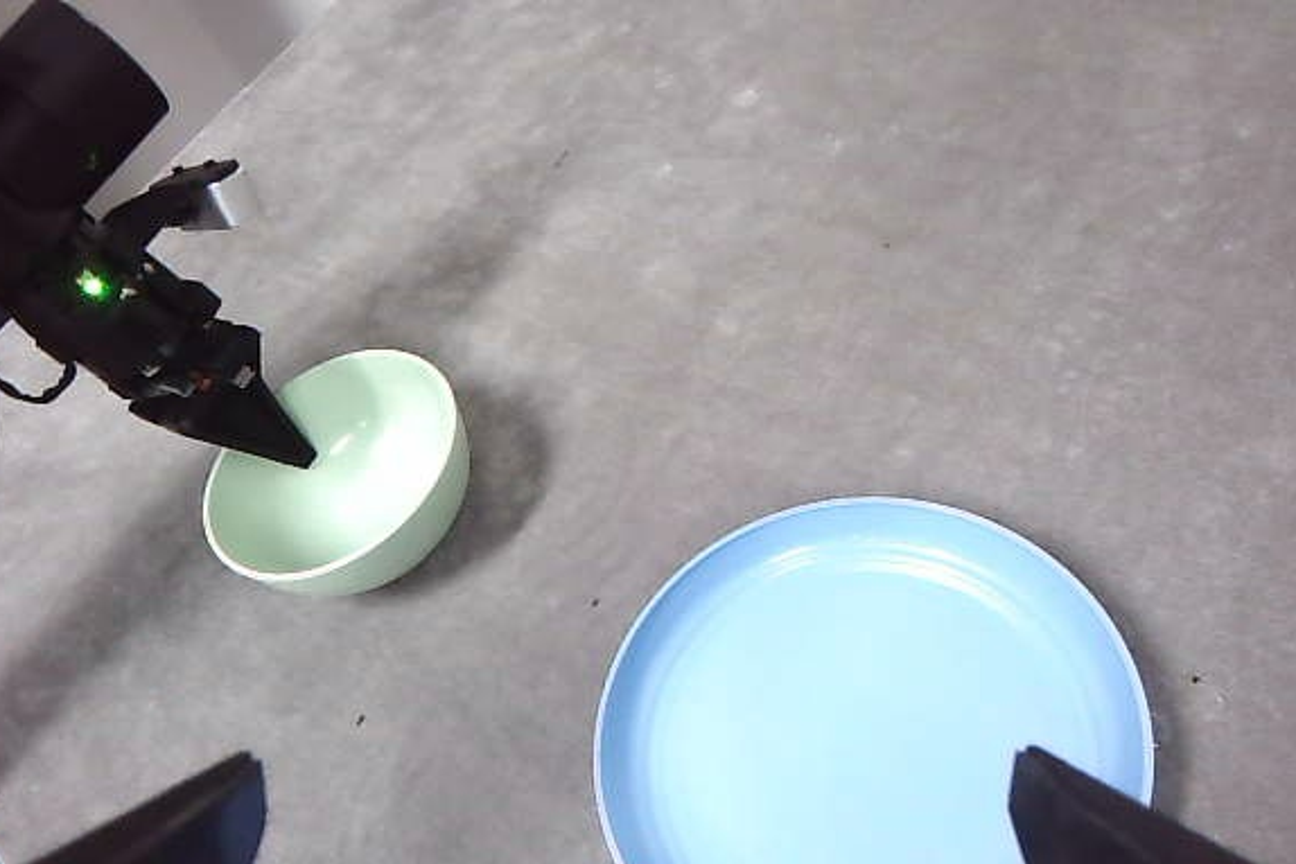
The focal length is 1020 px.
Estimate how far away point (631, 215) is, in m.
0.598
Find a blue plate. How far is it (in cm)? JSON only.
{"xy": [827, 693], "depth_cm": 40.8}
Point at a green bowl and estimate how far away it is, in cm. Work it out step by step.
Pixel: (344, 524)
Endpoints: (254, 578), (442, 377)
Apparent size = √((442 − 254)² + (578 − 377)²) = 275 px
Real size ≈ 13.1 cm
Distance = focal length × real size ÷ apparent size = 1020 × 13.1 ÷ 275 = 48.6 cm
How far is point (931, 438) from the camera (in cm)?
45.8
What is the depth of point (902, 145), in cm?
55.9
